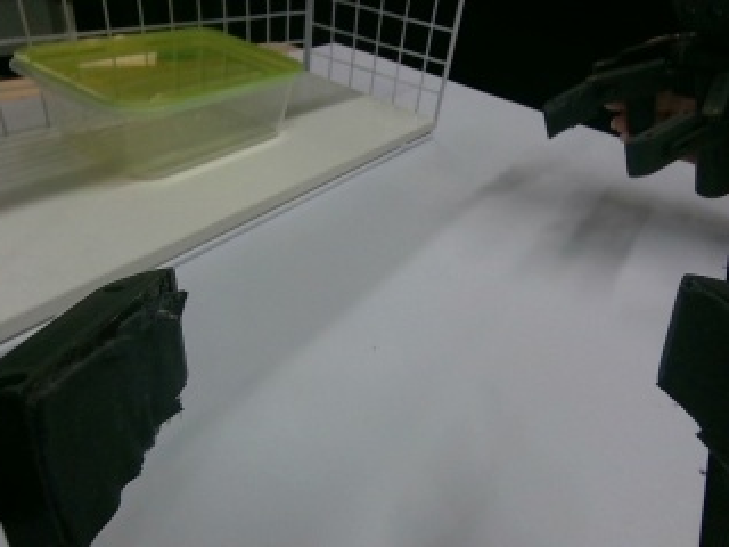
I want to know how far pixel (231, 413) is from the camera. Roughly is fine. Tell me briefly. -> Pixel (231, 413) lies at roughly 0.19 m from the camera.
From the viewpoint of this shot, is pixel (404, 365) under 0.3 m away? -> yep
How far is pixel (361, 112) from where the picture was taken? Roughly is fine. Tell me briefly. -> In camera coordinates, pixel (361, 112) has a depth of 0.43 m.
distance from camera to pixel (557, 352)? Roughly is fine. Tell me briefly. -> The depth of pixel (557, 352) is 0.25 m.
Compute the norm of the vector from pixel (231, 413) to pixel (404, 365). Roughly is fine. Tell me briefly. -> Measured in 3D, the distance from pixel (231, 413) to pixel (404, 365) is 0.08 m.
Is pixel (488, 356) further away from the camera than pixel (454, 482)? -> yep
